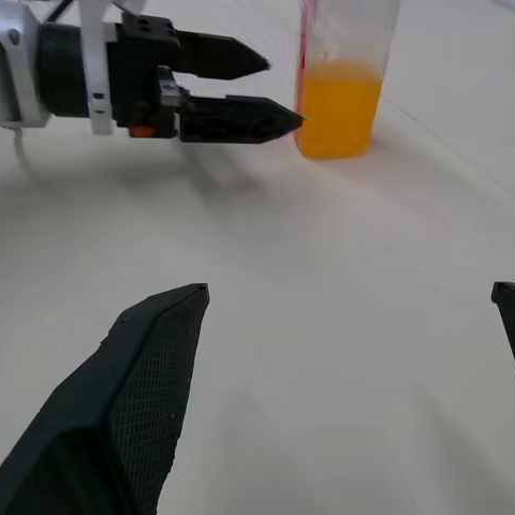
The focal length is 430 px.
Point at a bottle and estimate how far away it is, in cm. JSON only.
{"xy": [347, 34], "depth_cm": 25.5}
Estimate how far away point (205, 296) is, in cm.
10.3
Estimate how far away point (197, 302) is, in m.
0.097
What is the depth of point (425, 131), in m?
0.362
